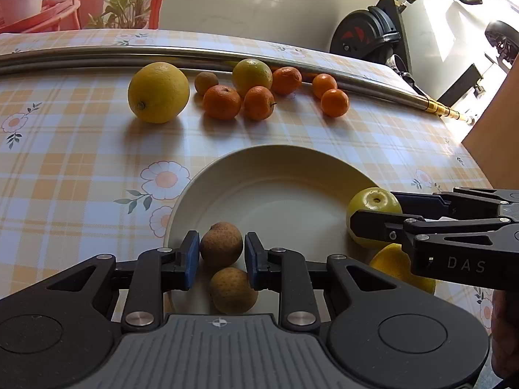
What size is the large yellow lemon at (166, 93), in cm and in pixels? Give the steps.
True span ≈ 5.4 cm
Opposite edges: (127, 93), (189, 93)
Span in the image = 189 − 127 = 62 px
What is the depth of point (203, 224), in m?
0.184
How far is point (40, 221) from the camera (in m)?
0.166
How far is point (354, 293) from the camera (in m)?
0.067
